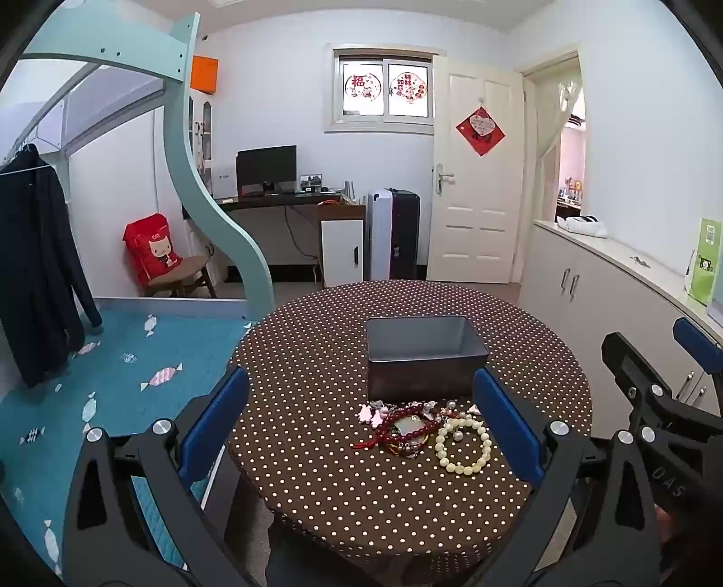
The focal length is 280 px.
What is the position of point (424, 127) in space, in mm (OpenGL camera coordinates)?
(532, 1383, -2010)

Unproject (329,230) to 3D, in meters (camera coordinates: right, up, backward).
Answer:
(-0.205, 0.380, -1.727)

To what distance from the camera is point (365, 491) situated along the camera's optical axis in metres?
0.212

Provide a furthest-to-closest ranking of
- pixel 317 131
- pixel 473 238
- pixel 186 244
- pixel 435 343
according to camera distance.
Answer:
pixel 473 238 > pixel 317 131 > pixel 186 244 > pixel 435 343

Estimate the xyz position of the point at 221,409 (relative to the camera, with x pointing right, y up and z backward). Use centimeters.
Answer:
(-4.9, -4.2, -8.2)

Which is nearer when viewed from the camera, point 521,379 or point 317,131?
point 521,379

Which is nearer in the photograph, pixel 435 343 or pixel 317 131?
pixel 435 343

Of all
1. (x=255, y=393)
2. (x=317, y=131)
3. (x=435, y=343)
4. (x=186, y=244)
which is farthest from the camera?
(x=317, y=131)

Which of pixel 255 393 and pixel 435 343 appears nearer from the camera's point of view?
pixel 255 393

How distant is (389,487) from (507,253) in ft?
8.303

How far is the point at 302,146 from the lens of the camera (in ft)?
6.676

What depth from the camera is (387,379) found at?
0.308m

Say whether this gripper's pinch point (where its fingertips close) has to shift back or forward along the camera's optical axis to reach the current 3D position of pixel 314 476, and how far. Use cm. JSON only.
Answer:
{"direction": "forward", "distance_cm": 9.7}

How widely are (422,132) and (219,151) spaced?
1755 mm

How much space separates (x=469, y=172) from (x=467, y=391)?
2.170 metres

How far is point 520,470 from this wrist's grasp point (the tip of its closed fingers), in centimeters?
8.7

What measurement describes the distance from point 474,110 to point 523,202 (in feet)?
3.039

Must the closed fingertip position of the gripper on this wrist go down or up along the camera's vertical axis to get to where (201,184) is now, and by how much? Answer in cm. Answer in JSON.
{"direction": "up", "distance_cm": 39.6}

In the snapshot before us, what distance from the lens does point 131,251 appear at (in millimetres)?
1307

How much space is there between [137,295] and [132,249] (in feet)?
1.103

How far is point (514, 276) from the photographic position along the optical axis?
2.400m

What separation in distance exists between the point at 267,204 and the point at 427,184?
1.299 meters

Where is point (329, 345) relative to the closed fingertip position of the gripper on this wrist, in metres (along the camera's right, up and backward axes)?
(-0.051, -0.052, -0.305)

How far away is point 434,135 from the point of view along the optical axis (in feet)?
6.291

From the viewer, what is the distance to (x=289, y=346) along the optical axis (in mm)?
429

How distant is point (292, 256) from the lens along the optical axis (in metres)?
2.454

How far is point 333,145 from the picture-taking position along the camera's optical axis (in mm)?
2045
